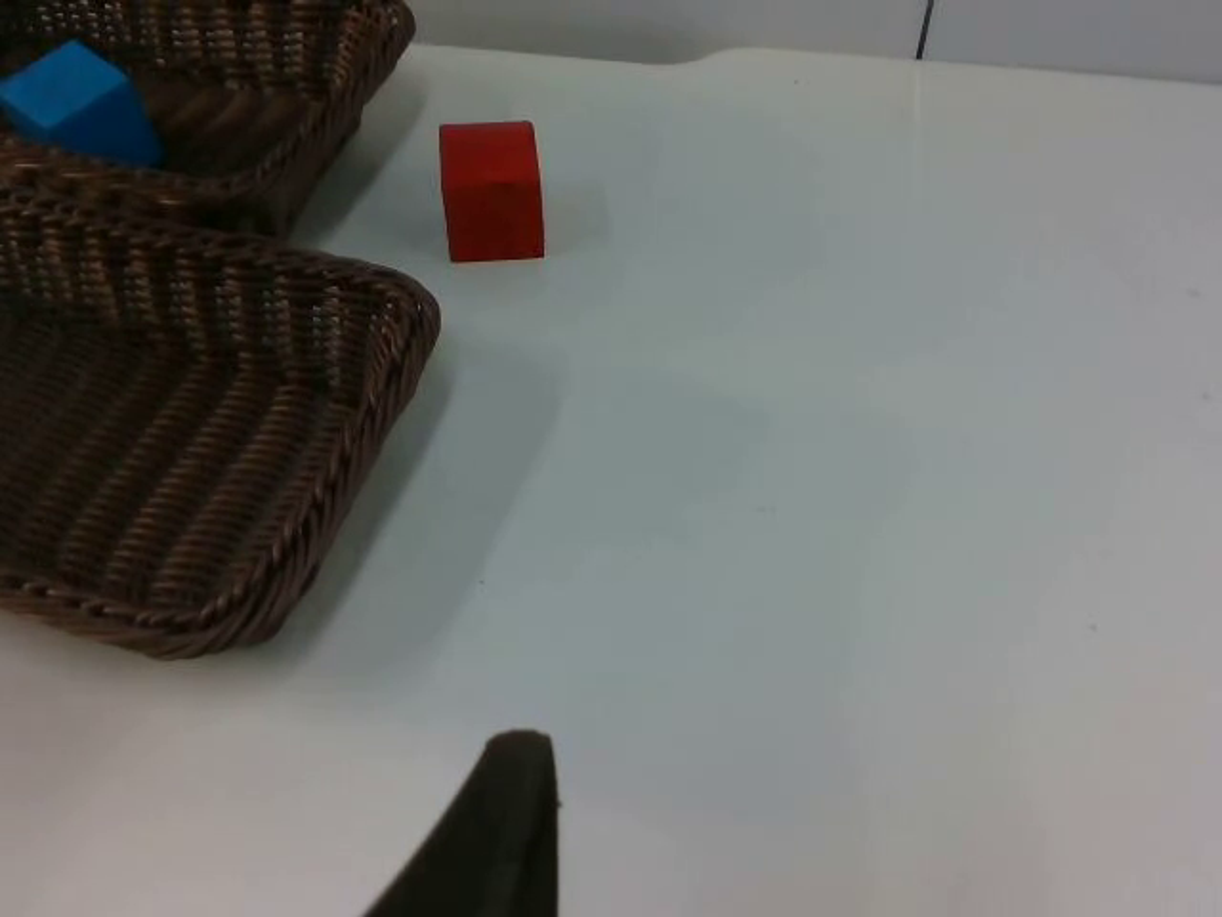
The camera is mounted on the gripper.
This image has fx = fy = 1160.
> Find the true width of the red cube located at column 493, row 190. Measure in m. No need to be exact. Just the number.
0.05
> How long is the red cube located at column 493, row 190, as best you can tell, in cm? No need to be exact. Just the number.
7
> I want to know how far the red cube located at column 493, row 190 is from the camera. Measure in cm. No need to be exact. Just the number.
56
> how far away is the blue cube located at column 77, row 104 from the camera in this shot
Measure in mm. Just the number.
568
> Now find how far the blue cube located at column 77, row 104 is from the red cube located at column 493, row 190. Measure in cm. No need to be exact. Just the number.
21
